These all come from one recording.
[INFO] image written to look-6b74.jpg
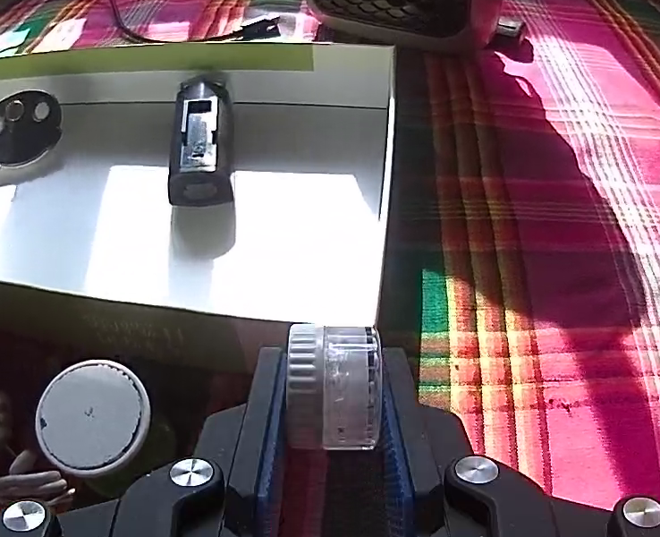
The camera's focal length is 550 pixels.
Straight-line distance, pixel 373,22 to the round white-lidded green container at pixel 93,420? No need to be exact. ~0.24m
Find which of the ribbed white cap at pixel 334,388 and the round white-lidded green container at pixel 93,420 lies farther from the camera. the round white-lidded green container
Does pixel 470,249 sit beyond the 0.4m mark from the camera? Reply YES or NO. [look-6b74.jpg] NO
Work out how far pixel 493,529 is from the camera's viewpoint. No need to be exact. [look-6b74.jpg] ~0.07m
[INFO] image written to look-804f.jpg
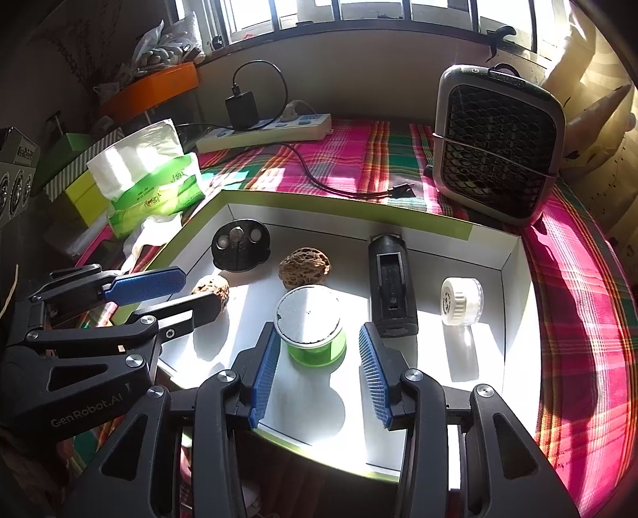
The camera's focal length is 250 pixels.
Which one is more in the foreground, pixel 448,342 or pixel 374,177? pixel 448,342
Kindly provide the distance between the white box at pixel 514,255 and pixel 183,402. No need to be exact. ~0.19m
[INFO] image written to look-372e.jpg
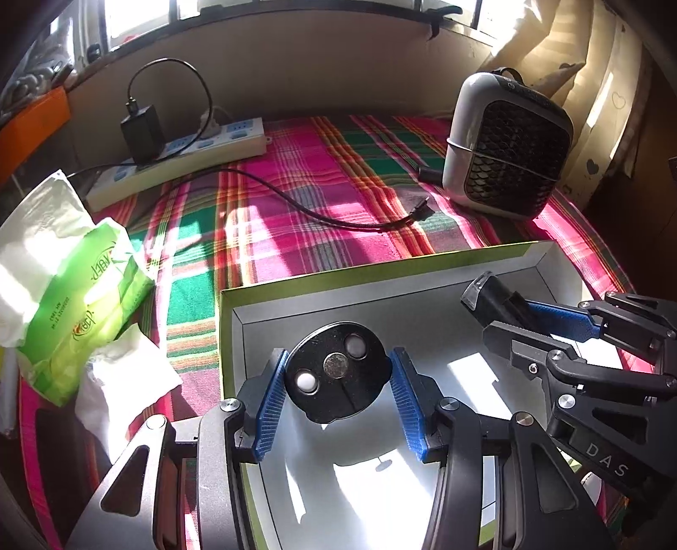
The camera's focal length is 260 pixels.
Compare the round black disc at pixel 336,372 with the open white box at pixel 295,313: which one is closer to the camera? the round black disc
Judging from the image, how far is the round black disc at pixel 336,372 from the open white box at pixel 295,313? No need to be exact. ~0.05m
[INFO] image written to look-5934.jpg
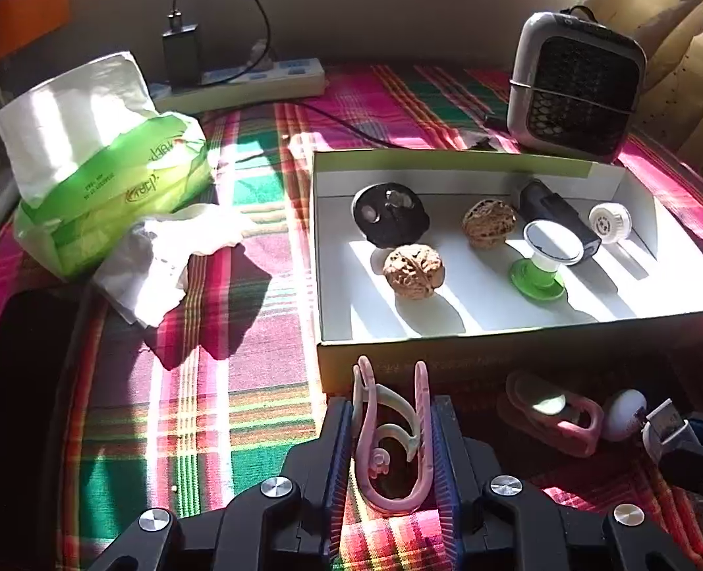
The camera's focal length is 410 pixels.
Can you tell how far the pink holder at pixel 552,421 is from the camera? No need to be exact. ~0.14m
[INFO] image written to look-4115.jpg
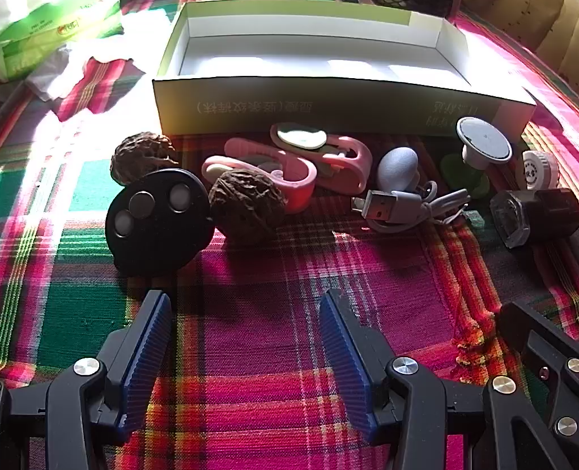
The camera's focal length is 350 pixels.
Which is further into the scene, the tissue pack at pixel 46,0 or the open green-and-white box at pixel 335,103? the tissue pack
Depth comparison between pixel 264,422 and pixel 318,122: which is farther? pixel 318,122
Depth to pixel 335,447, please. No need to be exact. ~0.10m
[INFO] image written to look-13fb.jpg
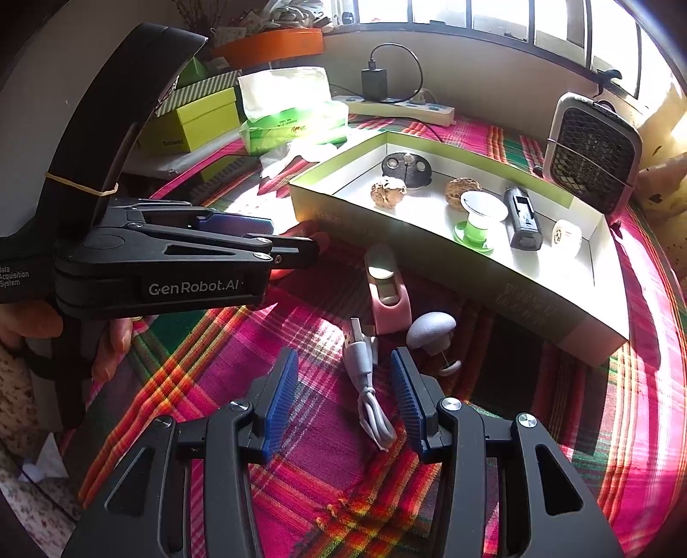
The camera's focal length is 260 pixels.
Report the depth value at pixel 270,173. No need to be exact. ~0.25m
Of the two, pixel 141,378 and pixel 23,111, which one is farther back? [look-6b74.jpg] pixel 23,111
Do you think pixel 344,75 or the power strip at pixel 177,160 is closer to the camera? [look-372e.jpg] the power strip at pixel 177,160
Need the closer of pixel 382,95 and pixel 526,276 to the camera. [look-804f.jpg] pixel 526,276
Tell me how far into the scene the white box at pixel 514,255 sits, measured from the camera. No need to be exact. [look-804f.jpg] ~0.12m
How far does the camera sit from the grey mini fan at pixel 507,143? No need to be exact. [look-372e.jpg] ~0.15m
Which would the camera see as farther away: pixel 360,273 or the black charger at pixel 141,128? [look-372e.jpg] the black charger at pixel 141,128
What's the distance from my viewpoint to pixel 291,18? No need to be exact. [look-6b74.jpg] ~0.32m
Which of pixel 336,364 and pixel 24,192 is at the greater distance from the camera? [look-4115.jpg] pixel 24,192
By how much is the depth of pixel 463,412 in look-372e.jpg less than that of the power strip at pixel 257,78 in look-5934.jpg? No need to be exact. 0.32m
